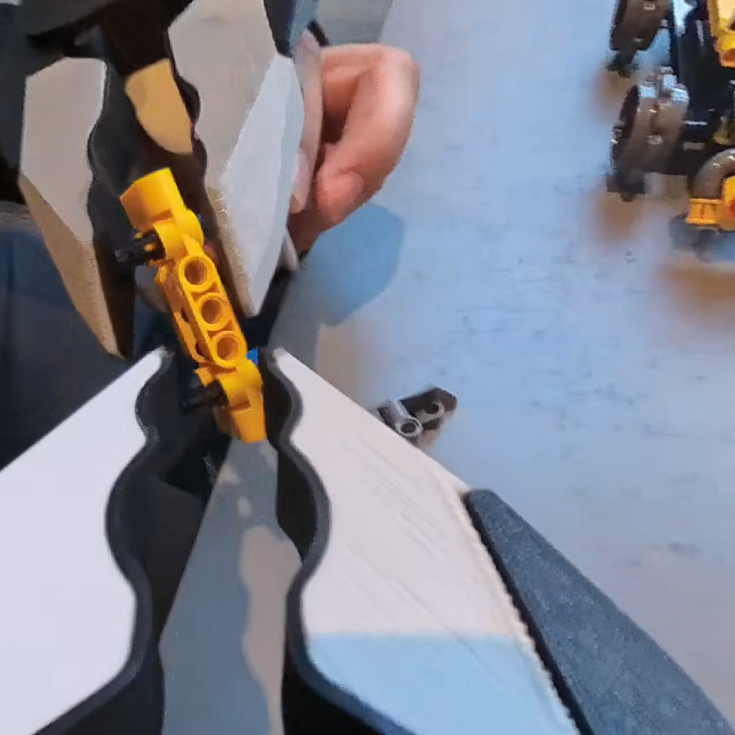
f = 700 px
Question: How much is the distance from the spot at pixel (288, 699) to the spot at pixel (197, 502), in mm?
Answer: Roughly 315 mm

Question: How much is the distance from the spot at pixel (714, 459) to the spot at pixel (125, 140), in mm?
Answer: Roughly 193 mm

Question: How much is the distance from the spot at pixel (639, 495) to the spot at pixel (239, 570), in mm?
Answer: Roughly 120 mm

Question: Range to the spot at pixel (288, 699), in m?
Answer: Roughly 0.077 m

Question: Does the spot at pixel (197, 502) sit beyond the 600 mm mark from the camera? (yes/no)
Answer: No

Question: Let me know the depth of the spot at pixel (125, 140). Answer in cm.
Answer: Roughly 18.2 cm

